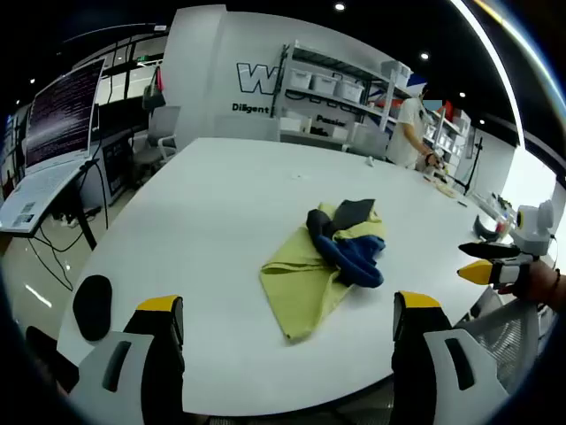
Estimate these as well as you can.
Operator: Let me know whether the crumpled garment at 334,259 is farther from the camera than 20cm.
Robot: Yes
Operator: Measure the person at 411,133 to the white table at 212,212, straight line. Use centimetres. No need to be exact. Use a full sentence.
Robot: The white table at 212,212 lies at a distance from the person at 411,133 of about 157cm.
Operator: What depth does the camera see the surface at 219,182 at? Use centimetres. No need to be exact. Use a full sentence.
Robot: The depth of the surface at 219,182 is 49cm.
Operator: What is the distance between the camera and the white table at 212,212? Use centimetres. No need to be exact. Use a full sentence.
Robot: The range from the camera to the white table at 212,212 is 37cm.
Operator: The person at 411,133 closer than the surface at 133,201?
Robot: No
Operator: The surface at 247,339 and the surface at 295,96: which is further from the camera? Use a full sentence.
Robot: Between the surface at 247,339 and the surface at 295,96, the greater distance from the camera belongs to the surface at 295,96.
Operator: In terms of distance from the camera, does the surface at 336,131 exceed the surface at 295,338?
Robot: Yes
